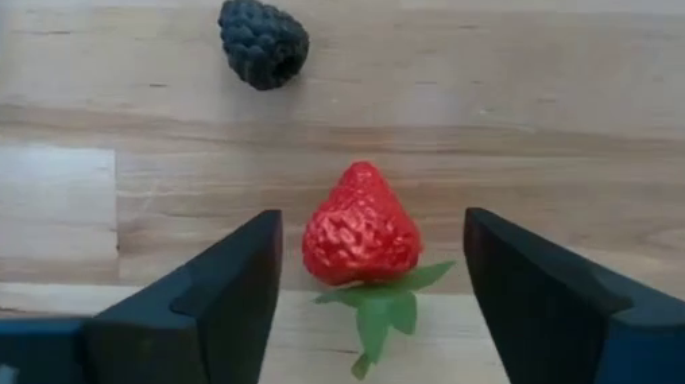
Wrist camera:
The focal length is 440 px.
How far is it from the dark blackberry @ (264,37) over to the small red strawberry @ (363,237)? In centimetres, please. 5.8 cm
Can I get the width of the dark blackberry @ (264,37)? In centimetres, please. 2.5 cm
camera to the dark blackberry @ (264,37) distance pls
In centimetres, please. 11.5 cm
